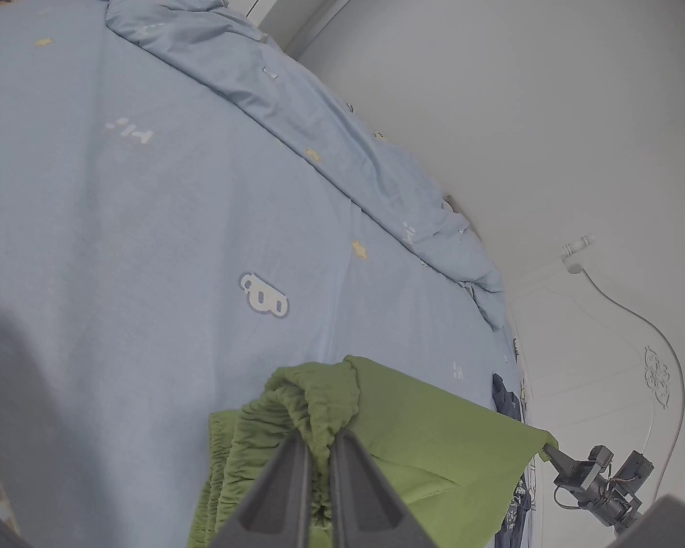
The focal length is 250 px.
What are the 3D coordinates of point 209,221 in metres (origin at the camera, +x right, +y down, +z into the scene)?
(-0.120, -0.051, 0.210)

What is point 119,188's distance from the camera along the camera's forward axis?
157 mm

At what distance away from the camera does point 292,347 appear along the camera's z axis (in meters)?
0.21

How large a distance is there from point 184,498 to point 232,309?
0.461ft

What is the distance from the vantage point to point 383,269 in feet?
1.31

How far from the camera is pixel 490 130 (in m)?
1.18

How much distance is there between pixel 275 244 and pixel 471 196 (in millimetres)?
1573

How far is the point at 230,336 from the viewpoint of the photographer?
17.4cm

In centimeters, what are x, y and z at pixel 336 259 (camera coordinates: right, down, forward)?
(-0.7, -1.9, 31.9)

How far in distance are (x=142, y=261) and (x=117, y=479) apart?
5.73 inches

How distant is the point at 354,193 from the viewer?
0.44 meters

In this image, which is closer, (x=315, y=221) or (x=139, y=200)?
(x=139, y=200)

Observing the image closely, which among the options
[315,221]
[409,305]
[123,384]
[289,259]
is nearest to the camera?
[123,384]

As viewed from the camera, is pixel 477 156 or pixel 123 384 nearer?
pixel 123 384

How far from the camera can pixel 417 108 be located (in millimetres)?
1176

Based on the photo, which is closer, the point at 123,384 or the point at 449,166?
the point at 123,384

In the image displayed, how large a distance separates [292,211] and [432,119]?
1.29 metres

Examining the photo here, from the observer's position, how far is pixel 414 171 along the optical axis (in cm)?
64.5

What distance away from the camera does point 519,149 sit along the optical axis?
1213 millimetres

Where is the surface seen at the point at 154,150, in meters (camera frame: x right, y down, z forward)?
(-0.182, -0.129, 0.198)

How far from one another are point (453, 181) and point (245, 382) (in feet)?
5.25

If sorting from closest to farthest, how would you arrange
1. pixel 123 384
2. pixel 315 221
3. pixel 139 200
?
pixel 123 384, pixel 139 200, pixel 315 221

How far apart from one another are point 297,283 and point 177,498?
20.8 cm
